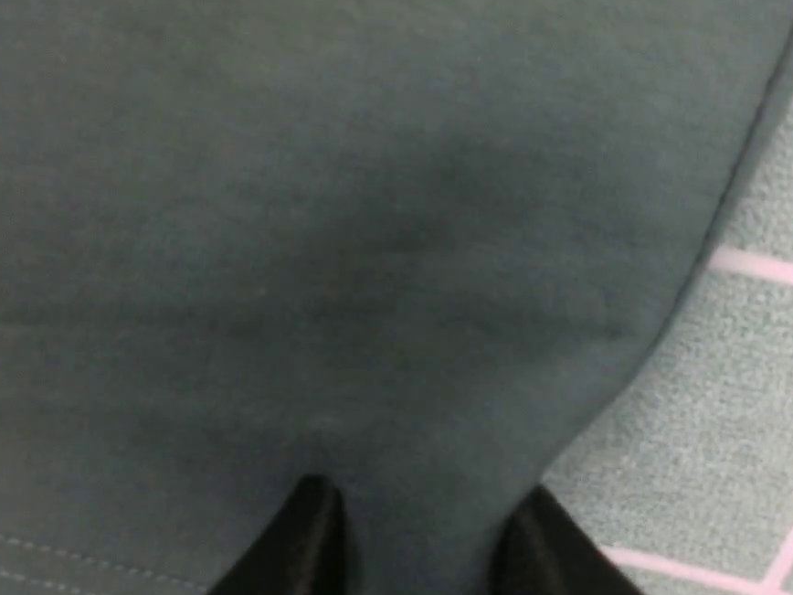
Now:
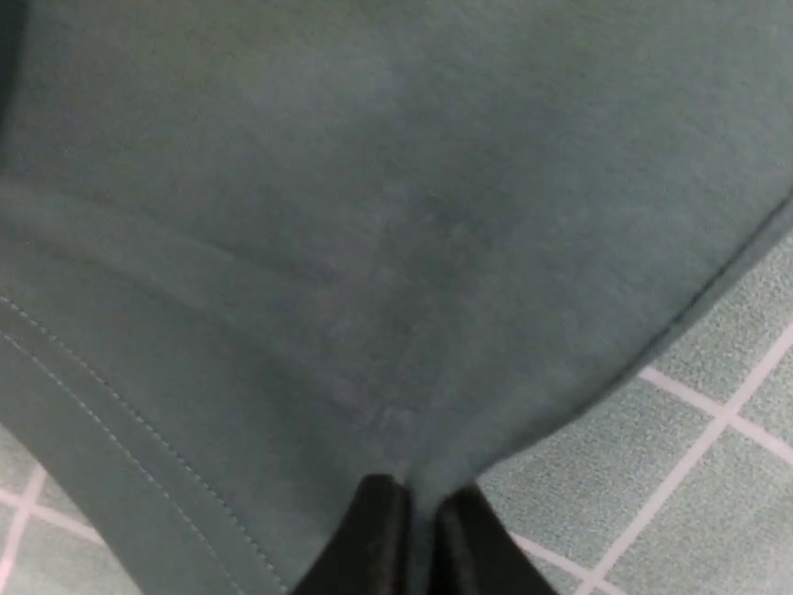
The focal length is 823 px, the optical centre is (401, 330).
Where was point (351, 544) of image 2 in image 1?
on the gripper
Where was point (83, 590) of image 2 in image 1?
out of view
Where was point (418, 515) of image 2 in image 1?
on the gripper
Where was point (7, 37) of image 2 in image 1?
out of view
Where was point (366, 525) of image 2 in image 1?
on the gripper
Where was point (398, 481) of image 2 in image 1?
on the gripper
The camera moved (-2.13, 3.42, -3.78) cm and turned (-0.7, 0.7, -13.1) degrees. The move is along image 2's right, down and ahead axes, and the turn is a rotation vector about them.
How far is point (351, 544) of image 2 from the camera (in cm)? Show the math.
In image 1: it moves with the camera, so can't triangulate
Depth ≈ 9.4 cm
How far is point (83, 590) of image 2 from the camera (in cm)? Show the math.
In image 1: out of view, so can't triangulate
Depth ≈ 19.3 cm
